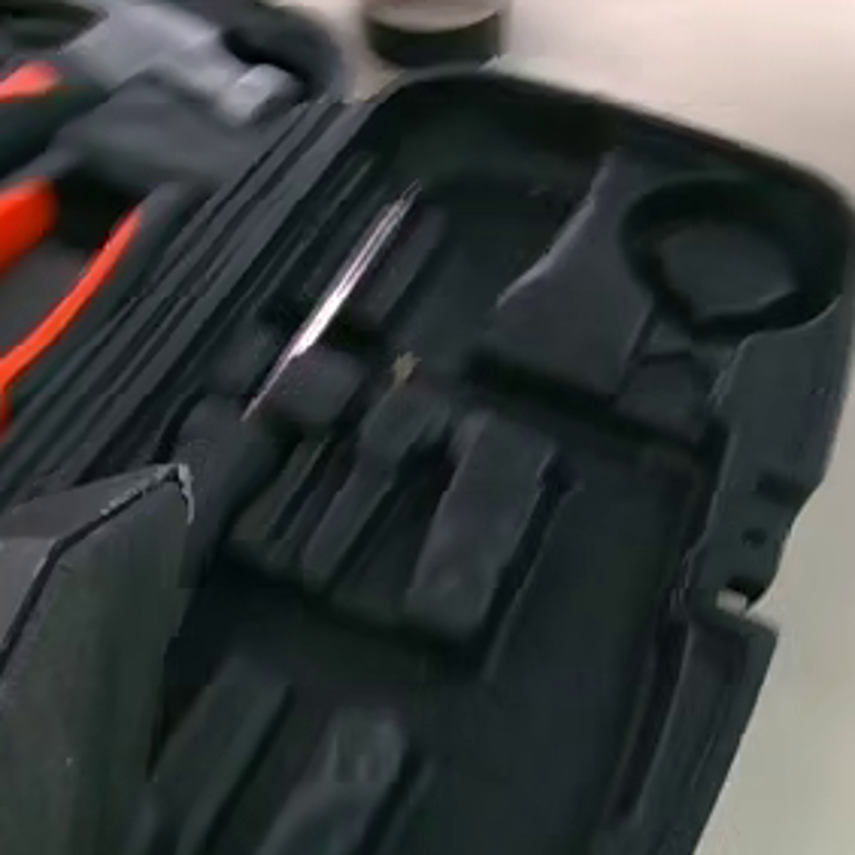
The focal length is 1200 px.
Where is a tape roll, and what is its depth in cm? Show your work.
Location: (435, 1)
Edges: (359, 6), (507, 6)
Size in pixels = 507 - 359 = 148 px
Physical size ≈ 4.8 cm
Distance = focal length × physical size / size in pixels = 1200 × 4.8 / 148 = 38.9 cm
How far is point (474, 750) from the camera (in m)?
0.23
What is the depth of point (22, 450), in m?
0.24
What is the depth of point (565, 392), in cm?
27.9
